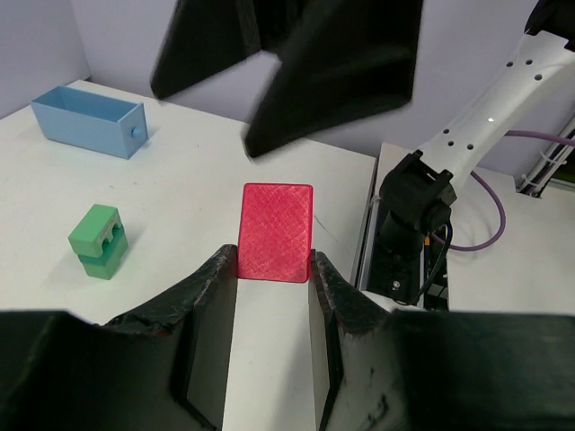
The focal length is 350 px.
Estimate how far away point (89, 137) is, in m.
0.603
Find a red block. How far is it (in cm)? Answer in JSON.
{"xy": [274, 242], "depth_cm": 14.4}
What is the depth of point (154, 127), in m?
0.698
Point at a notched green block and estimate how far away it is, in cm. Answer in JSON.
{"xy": [94, 229], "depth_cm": 40.1}
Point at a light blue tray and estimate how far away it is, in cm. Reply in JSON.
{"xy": [92, 121], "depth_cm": 57.6}
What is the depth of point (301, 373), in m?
0.391
